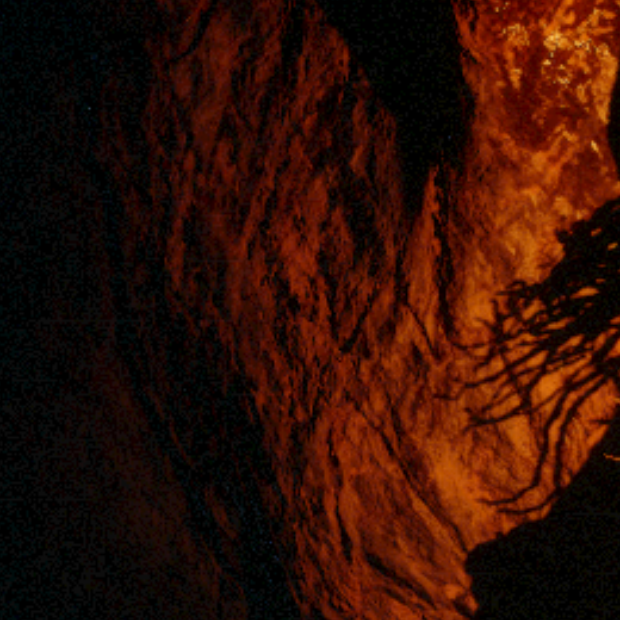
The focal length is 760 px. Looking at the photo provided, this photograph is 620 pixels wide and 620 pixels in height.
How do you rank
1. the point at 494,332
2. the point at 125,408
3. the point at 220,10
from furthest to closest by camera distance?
the point at 125,408, the point at 220,10, the point at 494,332

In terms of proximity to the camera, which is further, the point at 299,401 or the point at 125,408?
the point at 125,408

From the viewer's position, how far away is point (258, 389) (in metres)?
3.04

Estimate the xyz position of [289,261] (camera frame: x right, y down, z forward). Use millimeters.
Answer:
(-65, -188, 2852)

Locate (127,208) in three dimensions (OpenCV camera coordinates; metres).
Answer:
(-0.81, -0.47, 3.55)

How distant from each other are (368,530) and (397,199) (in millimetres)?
1136

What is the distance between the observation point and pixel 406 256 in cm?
241

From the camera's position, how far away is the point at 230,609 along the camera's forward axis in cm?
377

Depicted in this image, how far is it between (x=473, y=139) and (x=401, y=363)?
81 cm

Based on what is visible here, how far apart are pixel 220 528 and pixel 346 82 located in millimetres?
2121

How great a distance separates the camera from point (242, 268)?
303 centimetres

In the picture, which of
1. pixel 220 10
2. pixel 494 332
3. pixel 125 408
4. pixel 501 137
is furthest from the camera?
pixel 125 408

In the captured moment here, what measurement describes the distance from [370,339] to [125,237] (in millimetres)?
1538

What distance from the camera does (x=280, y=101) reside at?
9.25ft

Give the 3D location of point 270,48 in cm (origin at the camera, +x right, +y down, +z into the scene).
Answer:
(-14, -98, 282)

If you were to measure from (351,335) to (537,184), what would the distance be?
0.91 meters

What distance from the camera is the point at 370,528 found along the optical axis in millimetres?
2664

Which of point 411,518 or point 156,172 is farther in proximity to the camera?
point 156,172

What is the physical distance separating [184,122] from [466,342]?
1552 mm

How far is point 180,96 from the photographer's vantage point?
3123mm

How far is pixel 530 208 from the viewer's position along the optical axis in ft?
6.56

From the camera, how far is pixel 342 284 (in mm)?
2672
